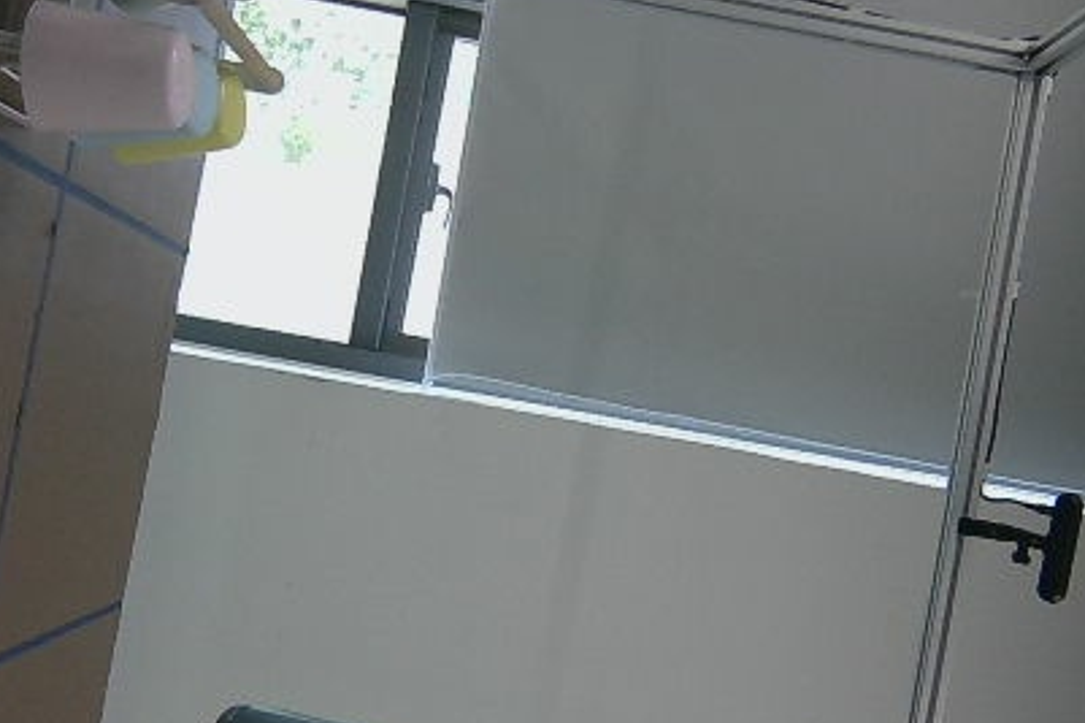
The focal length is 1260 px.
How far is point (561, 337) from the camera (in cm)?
260.8
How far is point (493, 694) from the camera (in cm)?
251.6
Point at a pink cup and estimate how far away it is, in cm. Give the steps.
Location: (98, 71)
Endpoints: (19, 62), (197, 82)
Apparent size = sqrt((197 - 19)^2 + (82 - 62)^2) = 179 px
Actual size ≈ 9.8 cm
Depth = focal length * actual size / apparent size = 1260 * 9.8 / 179 = 69.0 cm
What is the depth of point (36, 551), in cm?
110.7
